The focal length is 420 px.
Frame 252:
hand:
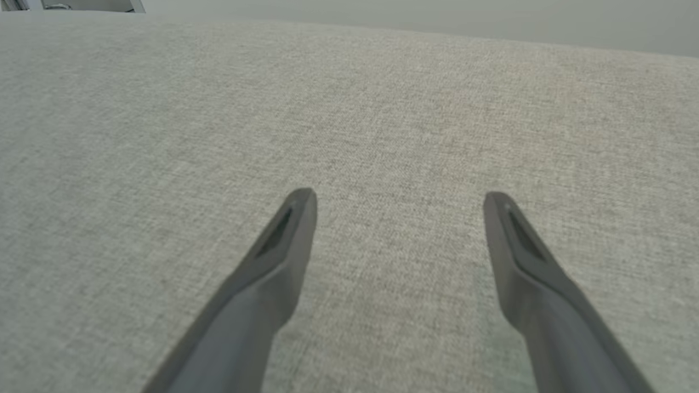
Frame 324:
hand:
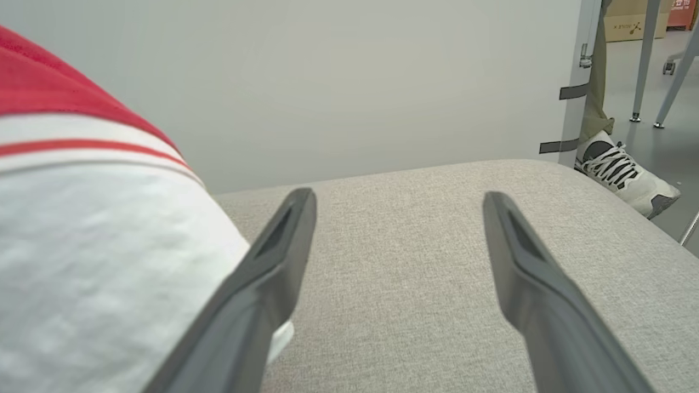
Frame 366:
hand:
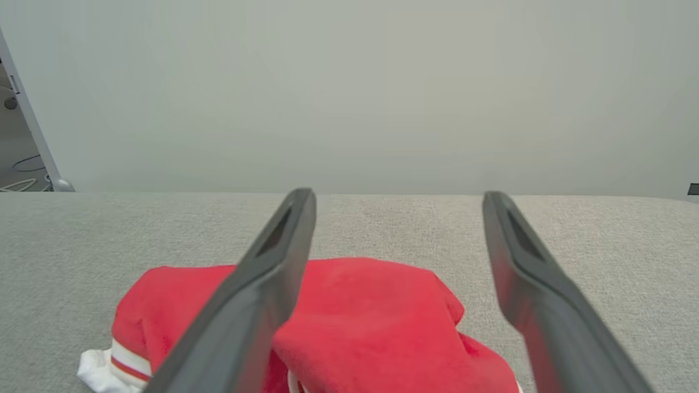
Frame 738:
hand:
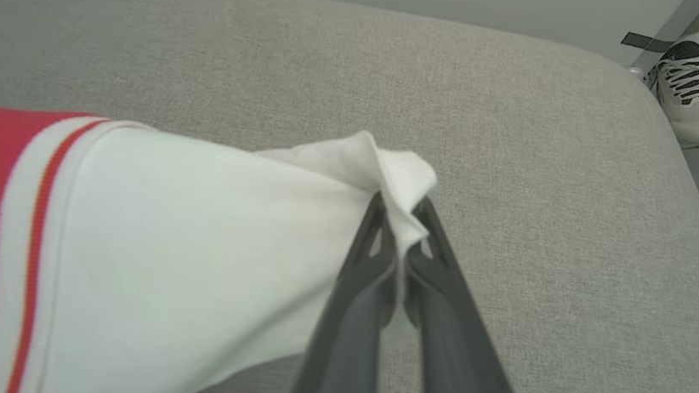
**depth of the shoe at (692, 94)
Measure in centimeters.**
Its depth is about 66.0 cm.

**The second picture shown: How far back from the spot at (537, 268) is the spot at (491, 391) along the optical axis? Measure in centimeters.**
Depth difference is 15.6 cm.

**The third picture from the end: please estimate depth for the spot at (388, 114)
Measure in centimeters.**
63.6 cm or so.

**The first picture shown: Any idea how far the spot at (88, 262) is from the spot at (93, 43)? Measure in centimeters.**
Close to 23.0 cm.

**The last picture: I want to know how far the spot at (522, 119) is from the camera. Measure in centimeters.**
The depth is 32.8 cm.

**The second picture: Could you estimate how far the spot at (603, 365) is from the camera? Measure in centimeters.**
Its depth is about 6.1 cm.

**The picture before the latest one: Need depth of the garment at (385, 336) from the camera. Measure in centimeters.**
It's about 16.9 cm away.

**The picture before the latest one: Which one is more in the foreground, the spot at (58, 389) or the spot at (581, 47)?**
That would be the spot at (58, 389).

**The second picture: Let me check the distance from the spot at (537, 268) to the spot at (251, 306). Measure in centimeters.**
It's about 5.4 cm.

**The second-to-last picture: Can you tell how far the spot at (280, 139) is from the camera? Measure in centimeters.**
Maybe 70.2 cm.

